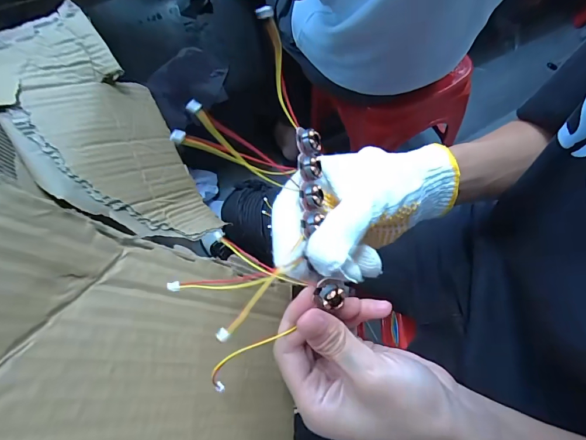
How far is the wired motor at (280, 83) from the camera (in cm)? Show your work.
Opposite edges: (268, 5), (294, 161)
Real size ≈ 10.3 cm
Size in the image = √((294 - 268)² + (161 - 5)²) = 158 px
Focal length ≈ 340 px
Distance = focal length × real size / size in the image = 340 × 10.3 / 158 = 22.2 cm
